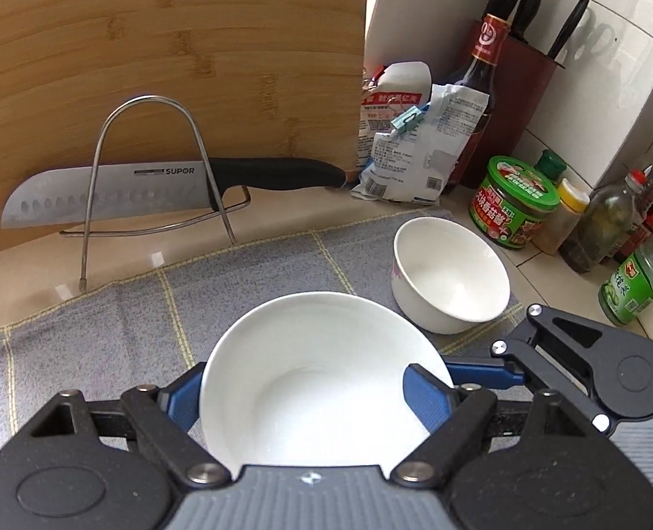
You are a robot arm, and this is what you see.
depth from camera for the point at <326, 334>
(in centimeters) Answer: 16.1 centimeters
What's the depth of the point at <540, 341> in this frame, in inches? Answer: 5.7 inches
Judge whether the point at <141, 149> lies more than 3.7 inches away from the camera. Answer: Yes
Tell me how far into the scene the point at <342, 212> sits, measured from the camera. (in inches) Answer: 14.8 inches
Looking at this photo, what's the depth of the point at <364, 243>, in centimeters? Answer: 34.8 centimeters
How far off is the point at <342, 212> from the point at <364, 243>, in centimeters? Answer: 4.8 centimeters
